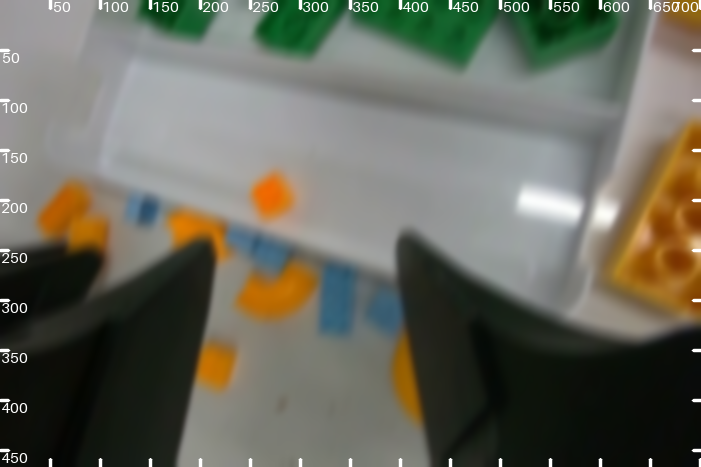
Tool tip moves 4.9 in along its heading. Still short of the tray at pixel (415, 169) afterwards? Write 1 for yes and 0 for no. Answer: 0
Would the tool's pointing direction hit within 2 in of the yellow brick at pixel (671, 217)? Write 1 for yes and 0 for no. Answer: 0
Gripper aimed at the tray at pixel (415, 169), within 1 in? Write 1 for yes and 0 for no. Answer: 0
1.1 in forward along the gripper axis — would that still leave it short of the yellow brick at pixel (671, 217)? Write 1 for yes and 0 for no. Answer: 0
